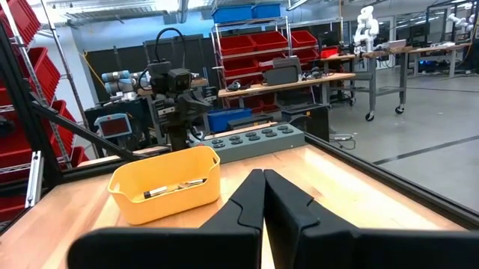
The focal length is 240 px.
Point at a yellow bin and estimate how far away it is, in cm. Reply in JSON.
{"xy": [182, 167], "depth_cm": 55.1}
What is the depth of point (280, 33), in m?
3.487
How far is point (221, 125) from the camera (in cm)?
264.2
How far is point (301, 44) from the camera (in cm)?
358.3
